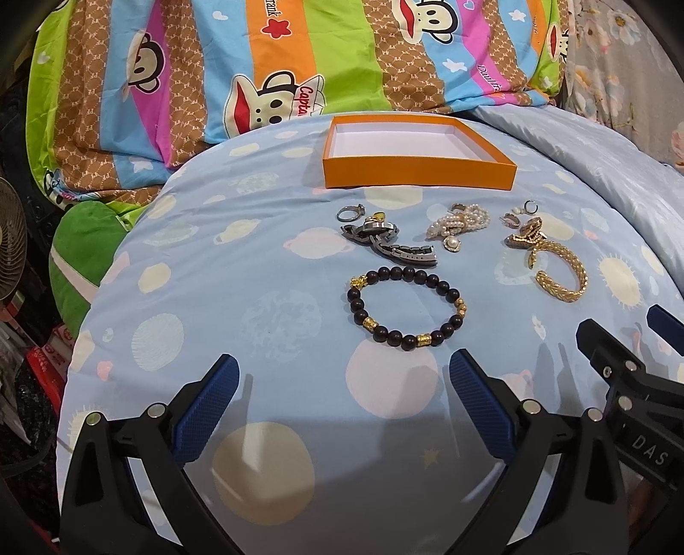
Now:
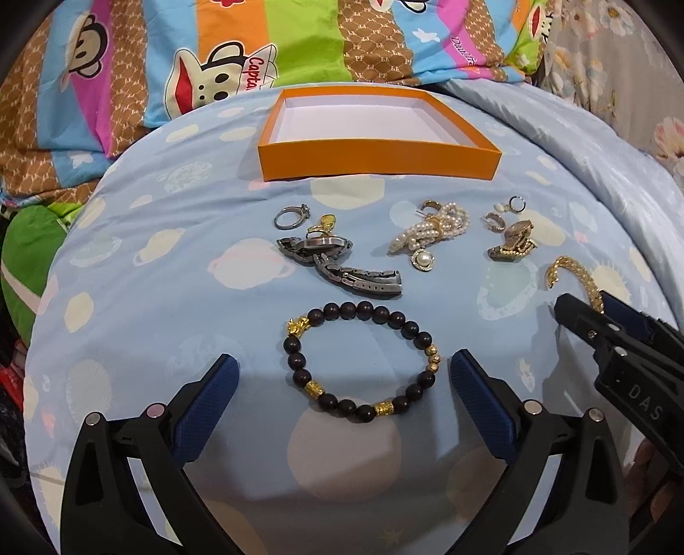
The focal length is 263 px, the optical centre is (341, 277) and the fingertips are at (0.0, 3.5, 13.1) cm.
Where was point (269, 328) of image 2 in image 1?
[335, 286]
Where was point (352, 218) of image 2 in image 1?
[398, 215]
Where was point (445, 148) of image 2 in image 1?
[471, 163]
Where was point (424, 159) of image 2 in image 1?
[454, 173]
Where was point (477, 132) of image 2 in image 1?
[498, 151]
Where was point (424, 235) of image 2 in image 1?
[452, 224]
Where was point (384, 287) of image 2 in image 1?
[423, 257]
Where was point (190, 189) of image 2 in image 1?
[261, 192]
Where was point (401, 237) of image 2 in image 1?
[435, 224]
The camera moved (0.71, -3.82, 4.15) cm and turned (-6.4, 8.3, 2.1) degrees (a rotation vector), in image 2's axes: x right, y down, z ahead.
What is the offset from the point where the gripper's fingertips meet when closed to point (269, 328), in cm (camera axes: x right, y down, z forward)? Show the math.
Same point in image 1: (335, 286)
Lens distortion: small
Corrected for the turn = (335, 286) rotated by (6.4, -8.3, -2.1) degrees = (296, 257)
Parallax in y = 257 − 328 = -71 px
Pixels from centre = 257 − 277 = -20 px
Depth = (focal length × move down − pixels from centre × move ahead) ÷ parallax = (263 × (-3.82) − (-20) × 4.15) ÷ (-71) = (-1004.66 − (-83)) ÷ (-71) = -921.66 ÷ (-71) = 13.0 cm
Right of the camera ≈ -3.7 cm
Down from the camera ≈ 2.6 cm
From the fingertips = (right, down, depth) − fingertips = (-3.7, 2.6, 13.0) − (0.0, 3.5, 13.1) = (-3.7, -0.9, -0.1) cm
Is that point where the fingertips would close? maybe
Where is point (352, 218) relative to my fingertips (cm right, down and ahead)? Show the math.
Same point in image 1: (398, 215)
Lens distortion: small
Corrected for the turn = (398, 215) rotated by (6.4, -8.3, -2.1) degrees = (357, 183)
Parallax in y = 183 − 218 = -35 px
Pixels from centre = 183 − 277 = -94 px
Depth = (focal length × move down − pixels from centre × move ahead) ÷ parallax = (263 × (-3.82) − (-94) × 4.15) ÷ (-35) = (-1004.66 − (-390.1)) ÷ (-35) = -614.56 ÷ (-35) = 17.6 cm
Right of the camera = (x − centre x) × depth ÷ focal length = (352 − 341) × 17.6 ÷ 263 = 0.7 cm
Down from the camera = (y − centre y) × depth ÷ focal length = (218 − 277) × 17.6 ÷ 263 = -3.9 cm
From the fingertips = (right, down, depth) − fingertips = (0.7, -3.9, 17.6) − (0.0, 3.5, 13.1) = (0.7, -7.4, 4.5) cm
Is that point where the fingertips would close? no
